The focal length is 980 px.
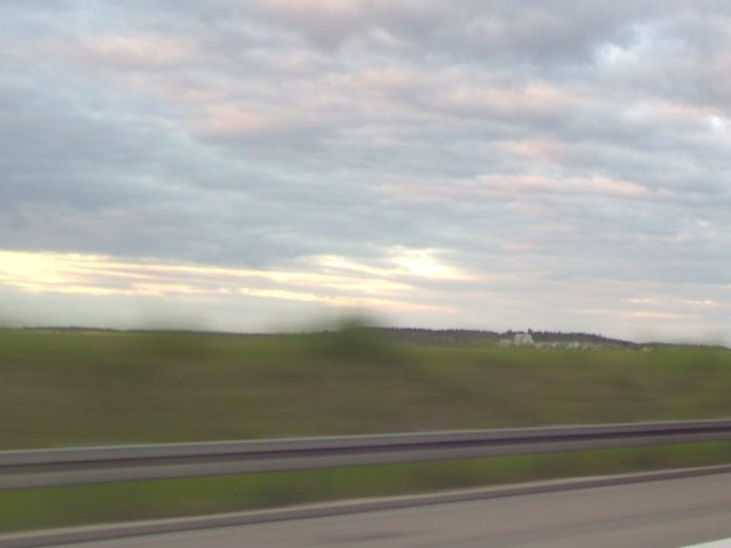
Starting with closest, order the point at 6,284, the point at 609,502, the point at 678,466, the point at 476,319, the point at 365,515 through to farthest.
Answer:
1. the point at 365,515
2. the point at 609,502
3. the point at 6,284
4. the point at 678,466
5. the point at 476,319

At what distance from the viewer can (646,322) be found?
65.3 ft

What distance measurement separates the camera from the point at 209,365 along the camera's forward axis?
12.7 m

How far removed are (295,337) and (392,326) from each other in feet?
7.28

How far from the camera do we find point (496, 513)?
31.3ft

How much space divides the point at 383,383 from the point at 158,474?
557 centimetres

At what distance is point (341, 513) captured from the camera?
957cm

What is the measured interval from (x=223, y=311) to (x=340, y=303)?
200 centimetres

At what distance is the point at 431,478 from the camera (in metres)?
11.1

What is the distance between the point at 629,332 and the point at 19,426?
431 inches

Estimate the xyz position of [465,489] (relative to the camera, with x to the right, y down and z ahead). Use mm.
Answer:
(1132, 2328, 10809)

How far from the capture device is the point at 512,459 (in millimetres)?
12421

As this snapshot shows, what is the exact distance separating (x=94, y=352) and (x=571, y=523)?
611 cm

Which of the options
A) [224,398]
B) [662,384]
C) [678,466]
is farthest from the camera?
[662,384]

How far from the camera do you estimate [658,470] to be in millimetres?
12782

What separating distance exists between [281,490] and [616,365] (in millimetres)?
9383

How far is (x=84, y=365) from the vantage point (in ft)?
38.3

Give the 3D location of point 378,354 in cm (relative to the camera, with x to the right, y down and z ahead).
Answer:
(22, 117, 1453)

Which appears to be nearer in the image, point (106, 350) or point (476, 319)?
point (106, 350)

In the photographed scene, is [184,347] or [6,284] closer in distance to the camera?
[6,284]

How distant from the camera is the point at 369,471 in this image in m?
10.9

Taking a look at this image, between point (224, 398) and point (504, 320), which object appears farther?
point (504, 320)

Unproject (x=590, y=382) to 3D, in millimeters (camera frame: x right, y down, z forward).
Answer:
(3931, 1811, 16779)
